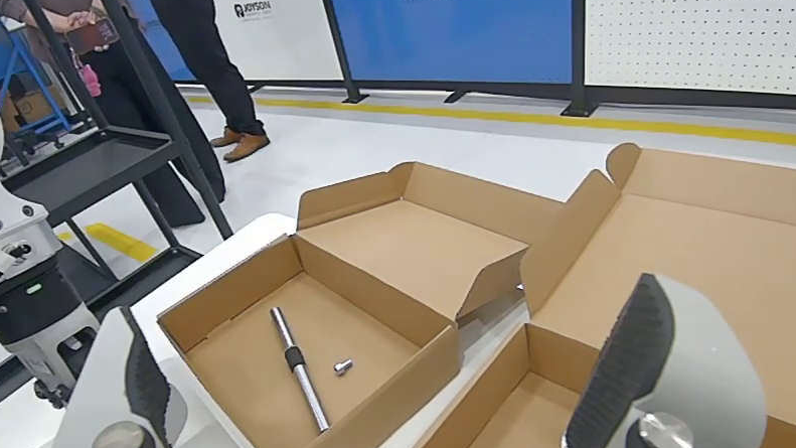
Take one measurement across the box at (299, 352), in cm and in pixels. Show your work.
Real size ~ 21.7 cm
Edges: (229, 416), (380, 280)
Size in pixels = sqrt((380 - 229)**2 + (416 - 280)**2) = 203 px
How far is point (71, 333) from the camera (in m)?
0.333
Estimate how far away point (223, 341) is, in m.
0.610
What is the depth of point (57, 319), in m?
0.326
